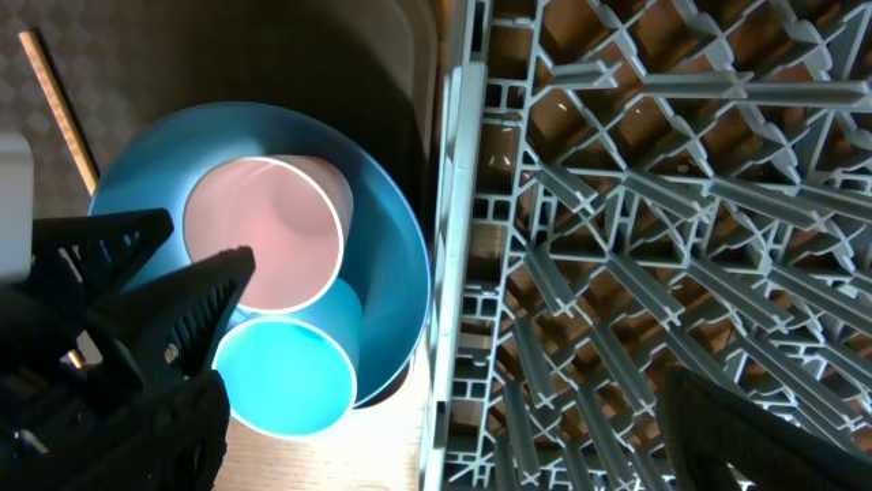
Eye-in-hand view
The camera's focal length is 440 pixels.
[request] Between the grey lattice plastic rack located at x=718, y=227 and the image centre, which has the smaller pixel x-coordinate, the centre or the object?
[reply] the centre
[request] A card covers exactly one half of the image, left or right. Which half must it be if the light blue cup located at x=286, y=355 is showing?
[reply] right
